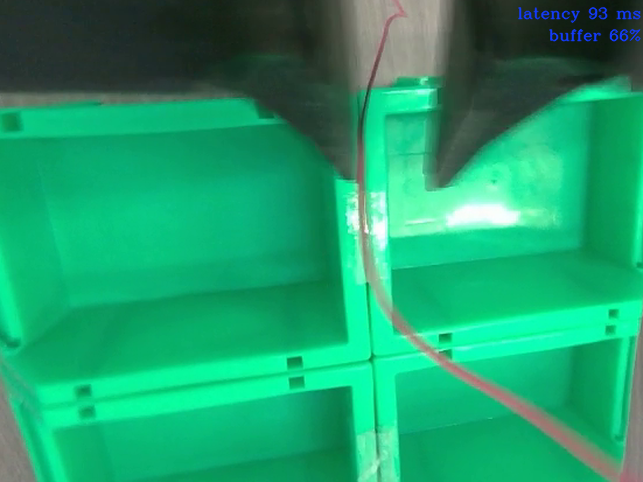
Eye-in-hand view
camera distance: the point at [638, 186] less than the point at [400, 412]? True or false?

True

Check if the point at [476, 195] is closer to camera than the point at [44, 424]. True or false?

False

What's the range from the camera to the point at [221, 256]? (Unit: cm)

29.4 centimetres

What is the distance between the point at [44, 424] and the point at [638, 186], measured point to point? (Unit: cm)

31.0 centimetres

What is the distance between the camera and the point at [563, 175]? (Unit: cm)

29.4 centimetres

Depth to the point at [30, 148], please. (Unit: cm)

26.7 centimetres

